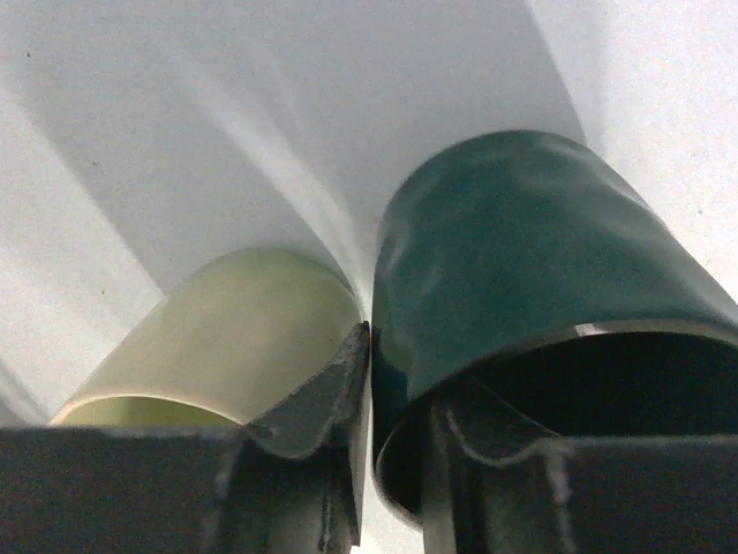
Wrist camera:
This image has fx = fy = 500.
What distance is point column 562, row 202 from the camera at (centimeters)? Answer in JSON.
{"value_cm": 11.4}
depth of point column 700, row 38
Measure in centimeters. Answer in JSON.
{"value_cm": 14.2}
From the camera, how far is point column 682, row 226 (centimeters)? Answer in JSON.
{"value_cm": 17.0}
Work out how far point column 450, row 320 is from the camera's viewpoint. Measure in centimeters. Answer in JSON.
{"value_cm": 9.9}
